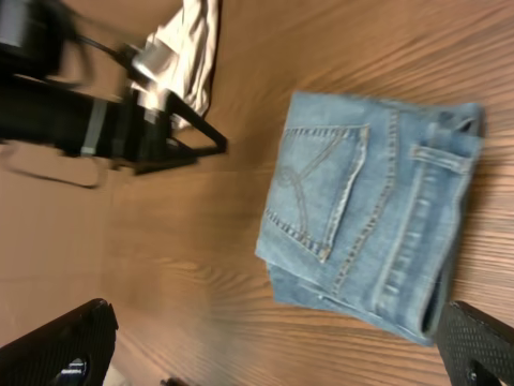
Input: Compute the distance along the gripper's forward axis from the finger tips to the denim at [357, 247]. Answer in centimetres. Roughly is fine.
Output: 20 centimetres
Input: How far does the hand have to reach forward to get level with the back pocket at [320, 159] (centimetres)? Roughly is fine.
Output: 29 centimetres
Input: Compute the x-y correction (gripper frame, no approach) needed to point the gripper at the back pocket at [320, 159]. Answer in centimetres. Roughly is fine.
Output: Right by 5 centimetres; down by 6 centimetres
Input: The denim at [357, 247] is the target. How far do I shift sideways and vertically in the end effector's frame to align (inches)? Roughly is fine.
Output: Right by 3 inches; down by 4 inches
